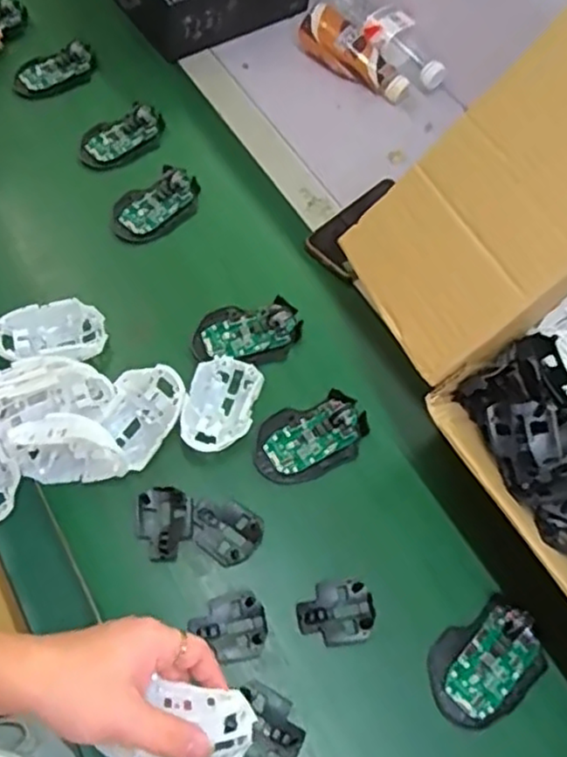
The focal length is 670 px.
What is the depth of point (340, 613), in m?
0.581
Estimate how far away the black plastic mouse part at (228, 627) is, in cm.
57.9
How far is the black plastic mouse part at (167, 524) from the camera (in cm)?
61.6
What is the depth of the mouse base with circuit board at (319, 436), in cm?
65.7
